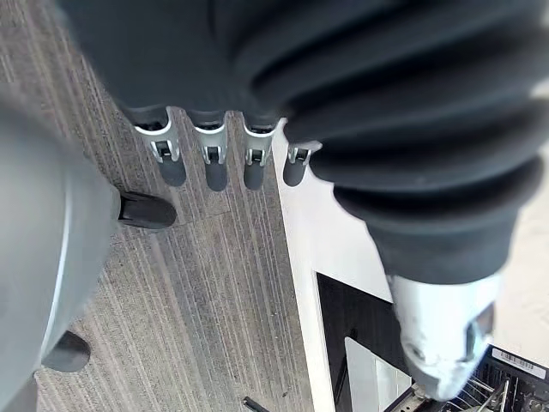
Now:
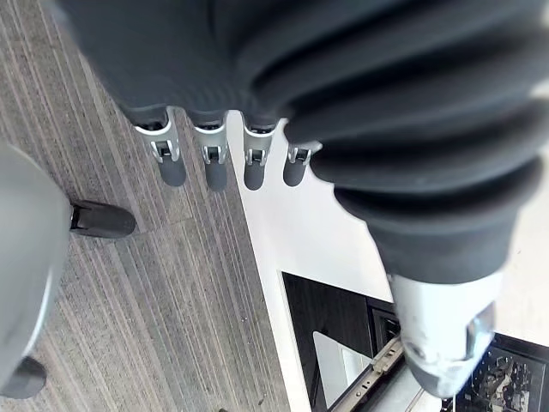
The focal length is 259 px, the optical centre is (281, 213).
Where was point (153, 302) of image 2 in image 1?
[189, 291]
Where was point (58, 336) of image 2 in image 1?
[102, 318]
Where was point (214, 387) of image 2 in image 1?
[241, 376]
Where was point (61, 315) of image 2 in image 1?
[105, 298]
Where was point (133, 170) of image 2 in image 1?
hidden
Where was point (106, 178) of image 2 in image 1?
[150, 170]
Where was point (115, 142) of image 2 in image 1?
hidden
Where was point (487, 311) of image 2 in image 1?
on the gripper
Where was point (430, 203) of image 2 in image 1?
on the gripper
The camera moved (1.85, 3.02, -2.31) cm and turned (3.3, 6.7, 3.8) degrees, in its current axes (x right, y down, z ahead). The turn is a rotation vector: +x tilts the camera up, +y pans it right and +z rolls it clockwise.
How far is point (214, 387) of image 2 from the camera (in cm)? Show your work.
In image 1: (241, 376)
Lens distortion: small
With the camera's turn undone = (241, 376) rotated by (-3.3, -6.7, -3.8) degrees = (219, 405)
Shift in y = 405 - 387 = 18 px
Pixels from centre = 405 - 213 = 192 px
Depth = (focal length · move down - pixels from centre · move ahead) / shift = (259 · 3.02 - 192 · (-2.31)) / 18 = (782.18 - (-443.52)) / 18 = 1225.7 / 18 = 68.1 cm
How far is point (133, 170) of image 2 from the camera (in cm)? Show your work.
In image 1: hidden, so can't triangulate
Depth by eye ≈ 53.7 cm
